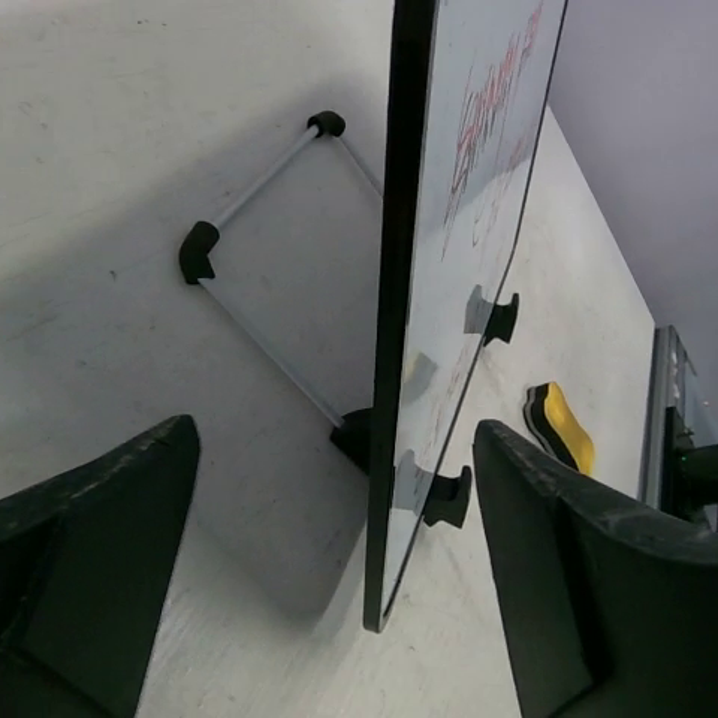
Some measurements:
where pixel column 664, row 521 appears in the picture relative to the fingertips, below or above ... below
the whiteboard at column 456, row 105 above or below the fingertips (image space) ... above
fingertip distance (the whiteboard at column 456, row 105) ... 8cm
